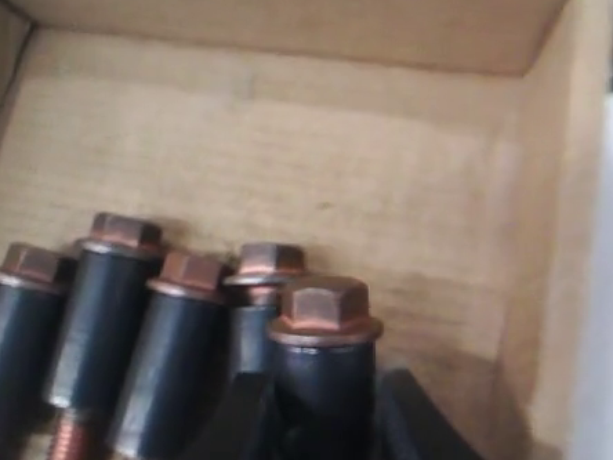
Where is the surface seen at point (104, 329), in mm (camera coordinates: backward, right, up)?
(-144, -43, -21)

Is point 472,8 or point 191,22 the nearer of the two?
point 472,8

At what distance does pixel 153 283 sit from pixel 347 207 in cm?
4.6

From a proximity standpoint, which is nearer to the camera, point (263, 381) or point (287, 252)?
point (263, 381)

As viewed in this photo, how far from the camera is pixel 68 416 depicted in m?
0.147

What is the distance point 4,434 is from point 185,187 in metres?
0.068

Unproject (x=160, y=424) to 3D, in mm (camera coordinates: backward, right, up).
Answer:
(-136, -29, -39)

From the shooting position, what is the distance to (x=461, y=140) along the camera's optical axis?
150 mm

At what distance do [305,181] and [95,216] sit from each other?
4.9cm

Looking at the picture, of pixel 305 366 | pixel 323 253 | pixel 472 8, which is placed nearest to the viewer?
pixel 305 366

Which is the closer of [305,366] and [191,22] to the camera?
[305,366]

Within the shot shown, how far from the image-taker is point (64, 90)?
0.179 metres

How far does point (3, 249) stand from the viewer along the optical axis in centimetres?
17.3

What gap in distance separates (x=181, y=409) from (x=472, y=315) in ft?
0.207

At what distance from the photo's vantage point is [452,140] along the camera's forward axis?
0.150 meters

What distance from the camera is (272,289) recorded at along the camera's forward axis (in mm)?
138

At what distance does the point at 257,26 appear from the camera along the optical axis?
6.20 inches

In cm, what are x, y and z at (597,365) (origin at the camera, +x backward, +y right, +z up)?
(-13.5, 5.8, -2.7)

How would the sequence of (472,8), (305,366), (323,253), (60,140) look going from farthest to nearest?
(60,140) → (323,253) → (472,8) → (305,366)

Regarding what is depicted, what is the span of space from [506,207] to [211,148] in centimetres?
7.1

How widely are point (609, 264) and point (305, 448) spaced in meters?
0.075

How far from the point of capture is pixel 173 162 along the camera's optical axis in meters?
0.167

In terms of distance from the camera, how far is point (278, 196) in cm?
15.8
